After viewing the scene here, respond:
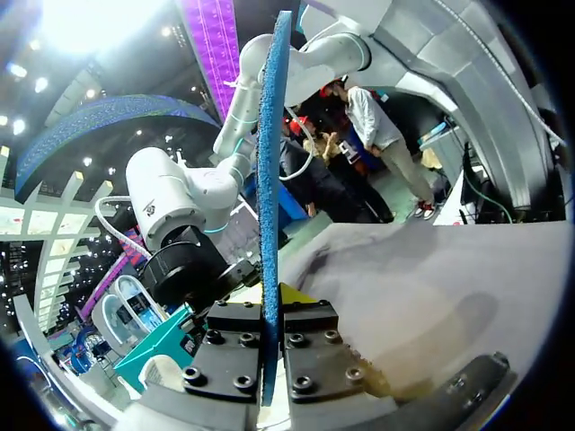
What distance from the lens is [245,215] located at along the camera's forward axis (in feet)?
23.057

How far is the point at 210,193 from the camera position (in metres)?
0.314

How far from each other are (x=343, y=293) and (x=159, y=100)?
518.5 cm

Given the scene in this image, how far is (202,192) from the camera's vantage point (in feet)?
0.995

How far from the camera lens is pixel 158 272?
0.429 ft

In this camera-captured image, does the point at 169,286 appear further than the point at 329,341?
Yes

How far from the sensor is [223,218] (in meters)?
0.357

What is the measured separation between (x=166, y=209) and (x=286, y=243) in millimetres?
5289

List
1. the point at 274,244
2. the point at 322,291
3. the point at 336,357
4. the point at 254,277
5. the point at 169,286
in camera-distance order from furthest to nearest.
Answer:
the point at 322,291, the point at 254,277, the point at 169,286, the point at 274,244, the point at 336,357

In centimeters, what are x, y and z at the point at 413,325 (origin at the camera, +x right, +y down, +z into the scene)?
(15.8, 13.2, 15.7)

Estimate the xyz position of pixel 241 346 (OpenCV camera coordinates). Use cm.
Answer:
(-1.6, 5.3, 6.2)

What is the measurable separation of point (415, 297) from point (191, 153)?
6.790m

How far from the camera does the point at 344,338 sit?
227 mm

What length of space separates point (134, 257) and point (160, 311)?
2813mm

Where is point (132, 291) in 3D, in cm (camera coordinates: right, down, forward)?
(-449.0, 231.5, 409.7)

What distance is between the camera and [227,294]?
19.3cm

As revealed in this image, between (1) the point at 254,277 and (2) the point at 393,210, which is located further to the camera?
(2) the point at 393,210

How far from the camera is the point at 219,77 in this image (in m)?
4.129

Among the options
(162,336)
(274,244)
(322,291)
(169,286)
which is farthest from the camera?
(162,336)

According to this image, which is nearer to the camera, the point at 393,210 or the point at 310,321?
the point at 310,321

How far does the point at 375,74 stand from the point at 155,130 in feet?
17.884

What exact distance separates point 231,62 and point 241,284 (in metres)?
5.758

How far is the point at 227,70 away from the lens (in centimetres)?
403.8
